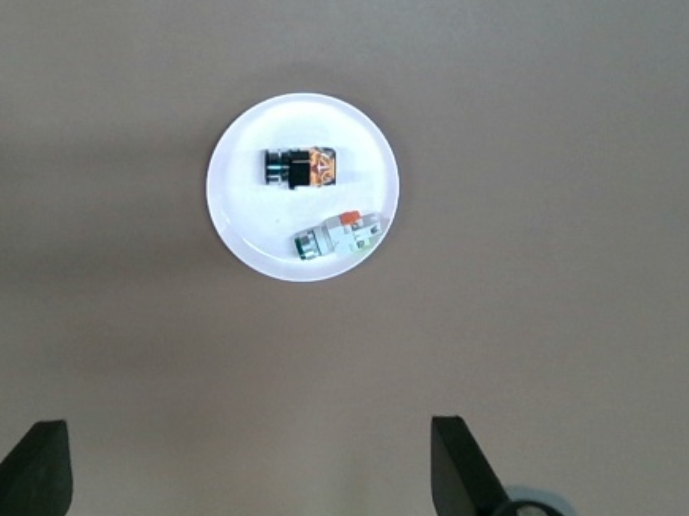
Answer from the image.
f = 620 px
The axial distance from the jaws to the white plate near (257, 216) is 44.9 centimetres.
